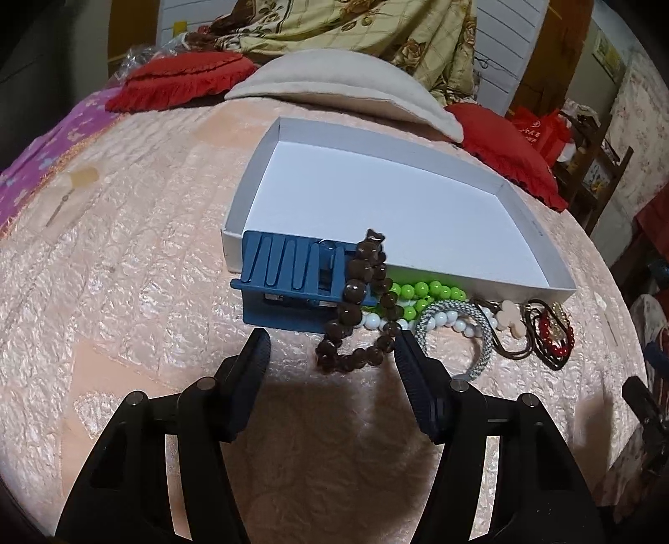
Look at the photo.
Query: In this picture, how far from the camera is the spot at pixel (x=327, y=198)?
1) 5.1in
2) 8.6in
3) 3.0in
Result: 2) 8.6in
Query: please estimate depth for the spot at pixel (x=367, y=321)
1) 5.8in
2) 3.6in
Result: 1) 5.8in
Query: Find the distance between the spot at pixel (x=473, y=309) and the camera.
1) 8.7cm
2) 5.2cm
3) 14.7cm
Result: 3) 14.7cm
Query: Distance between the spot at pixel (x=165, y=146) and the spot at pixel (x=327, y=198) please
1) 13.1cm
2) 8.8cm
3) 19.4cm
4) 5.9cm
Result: 3) 19.4cm
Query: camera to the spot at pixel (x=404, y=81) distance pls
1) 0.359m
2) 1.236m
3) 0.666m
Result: 1) 0.359m
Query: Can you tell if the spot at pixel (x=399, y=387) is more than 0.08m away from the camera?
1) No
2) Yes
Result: 2) Yes
